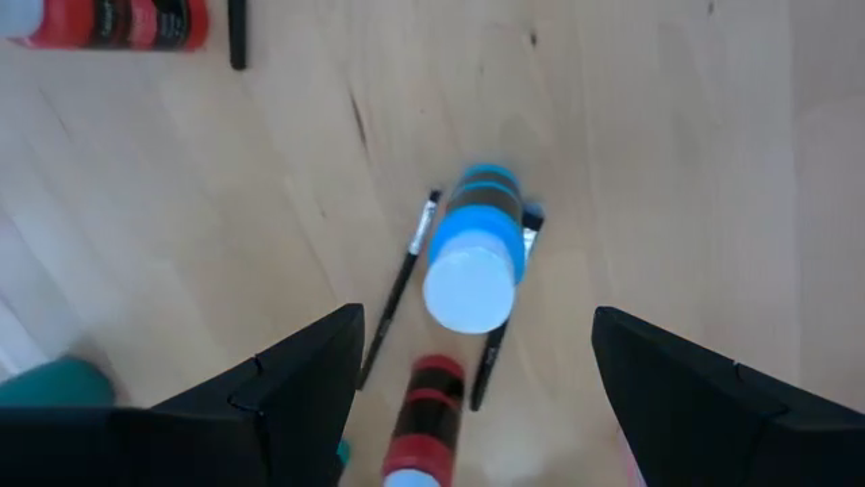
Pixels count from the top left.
narrower than 6.6 cm, the white cap near <469, 284>? -> yep
Camera-to-white cap near <469, 284> range? Round it. Answer in a sentence. -> The range from the camera to the white cap near <469, 284> is 13 cm.
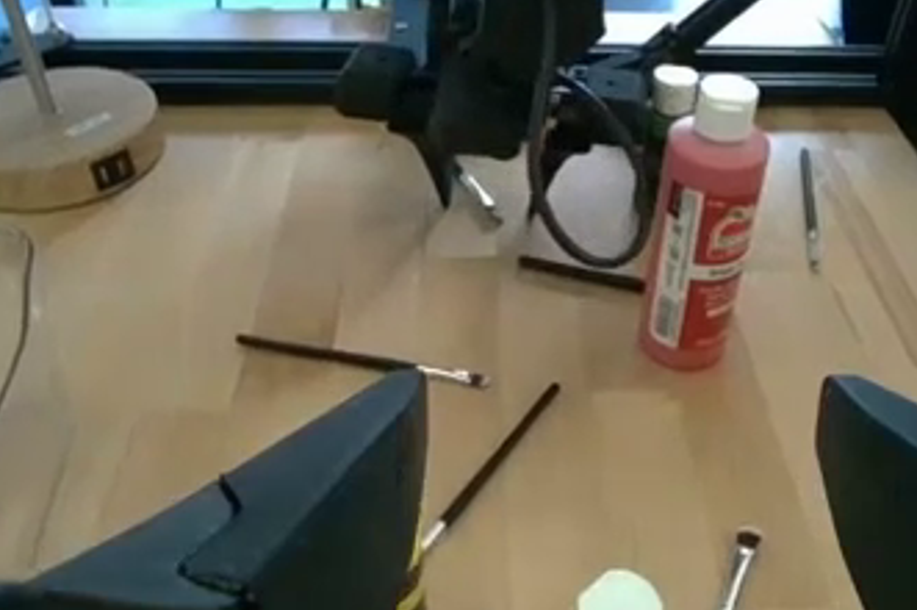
narrower than 10 cm, the red bottle near <716, 145>? -> yep
Camera-to-red bottle near <716, 145> range? Round it. Answer in a sentence. -> The range from the camera to the red bottle near <716, 145> is 42 cm.
